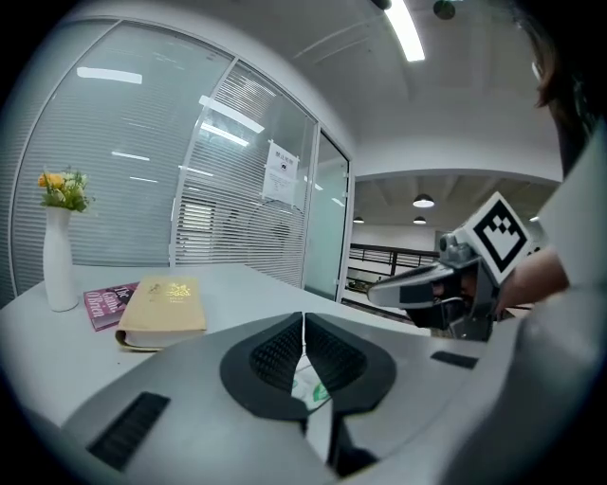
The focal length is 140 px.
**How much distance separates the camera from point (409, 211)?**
Roughly 3280 millimetres.

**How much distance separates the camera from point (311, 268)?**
Roughly 1745 millimetres.

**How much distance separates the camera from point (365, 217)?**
Roughly 3974 millimetres.

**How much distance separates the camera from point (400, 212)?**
Roughly 3412 millimetres.

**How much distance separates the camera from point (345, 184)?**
Roughly 2230 millimetres.

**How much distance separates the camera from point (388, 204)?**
Roughly 3541 millimetres.

